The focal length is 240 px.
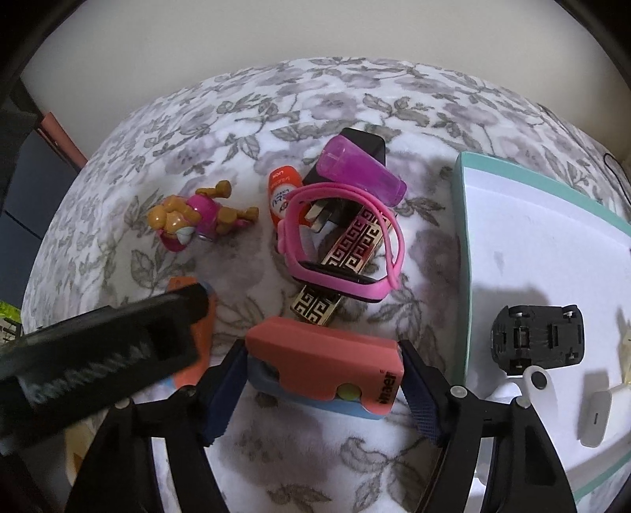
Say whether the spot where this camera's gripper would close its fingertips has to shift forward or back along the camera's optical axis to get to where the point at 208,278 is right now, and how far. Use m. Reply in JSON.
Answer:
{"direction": "forward", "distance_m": 0.026}

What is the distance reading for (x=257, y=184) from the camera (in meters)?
0.18

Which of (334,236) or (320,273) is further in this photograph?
(334,236)

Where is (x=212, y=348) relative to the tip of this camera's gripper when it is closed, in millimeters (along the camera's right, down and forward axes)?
(-68, 7, 7)

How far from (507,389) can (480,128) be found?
236 millimetres

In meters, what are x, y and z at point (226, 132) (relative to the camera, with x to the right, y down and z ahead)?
(-0.103, -0.161, 0.219)

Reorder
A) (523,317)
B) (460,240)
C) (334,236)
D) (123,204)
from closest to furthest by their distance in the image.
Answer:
(523,317), (460,240), (334,236), (123,204)

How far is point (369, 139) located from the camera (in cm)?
12.6

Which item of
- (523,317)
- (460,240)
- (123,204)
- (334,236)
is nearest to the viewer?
(523,317)

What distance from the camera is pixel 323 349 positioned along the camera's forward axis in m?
0.09

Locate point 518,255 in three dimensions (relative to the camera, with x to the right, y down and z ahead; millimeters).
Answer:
(133, -15, 122)

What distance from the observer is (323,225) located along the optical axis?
0.467ft

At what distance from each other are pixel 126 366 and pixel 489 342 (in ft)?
0.53

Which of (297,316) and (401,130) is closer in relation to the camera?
(297,316)

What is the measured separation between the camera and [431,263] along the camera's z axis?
0.14 meters

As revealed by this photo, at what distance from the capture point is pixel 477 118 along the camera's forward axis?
0.18m

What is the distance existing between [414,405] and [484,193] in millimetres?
153

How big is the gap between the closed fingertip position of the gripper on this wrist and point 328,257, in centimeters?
4.8

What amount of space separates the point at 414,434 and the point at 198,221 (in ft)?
0.58

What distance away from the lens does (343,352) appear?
9.2 cm

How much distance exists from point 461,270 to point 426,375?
0.07 m

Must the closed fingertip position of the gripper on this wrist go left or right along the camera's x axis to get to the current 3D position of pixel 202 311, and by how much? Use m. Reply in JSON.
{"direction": "left", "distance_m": 0.062}

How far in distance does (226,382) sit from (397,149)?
0.630ft

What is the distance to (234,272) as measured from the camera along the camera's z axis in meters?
0.15

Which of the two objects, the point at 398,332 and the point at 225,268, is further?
the point at 225,268

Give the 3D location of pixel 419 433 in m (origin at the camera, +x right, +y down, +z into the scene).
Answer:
(0.053, 0.082, 0.101)

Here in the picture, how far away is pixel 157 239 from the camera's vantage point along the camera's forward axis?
0.18 m
